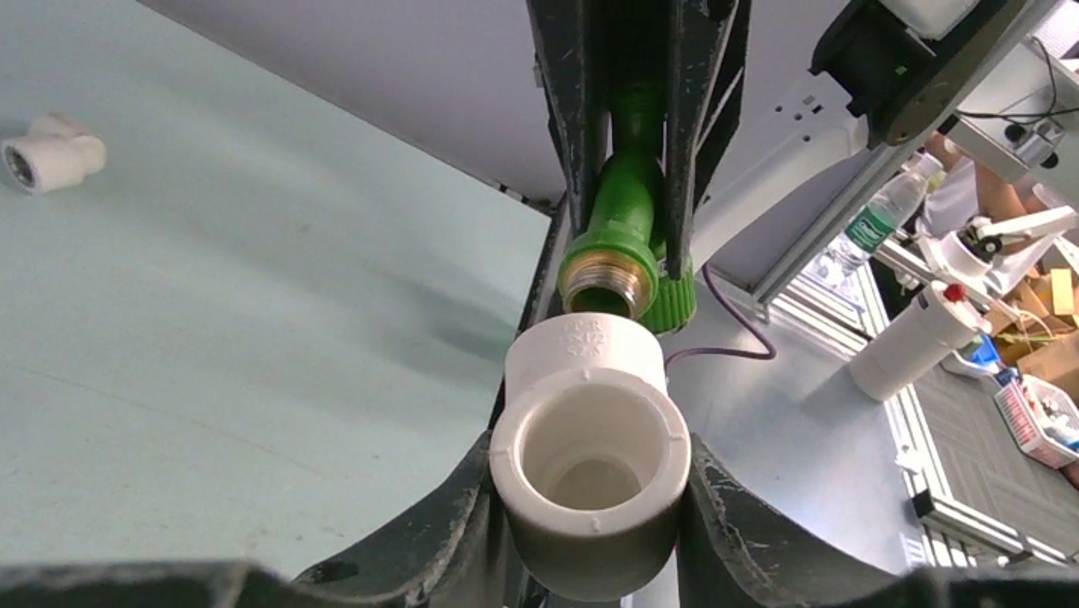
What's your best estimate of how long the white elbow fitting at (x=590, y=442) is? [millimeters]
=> Around 58 millimetres.
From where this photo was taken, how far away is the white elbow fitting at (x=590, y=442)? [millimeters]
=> Around 130 millimetres.
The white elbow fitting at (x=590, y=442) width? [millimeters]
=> Around 34 millimetres.
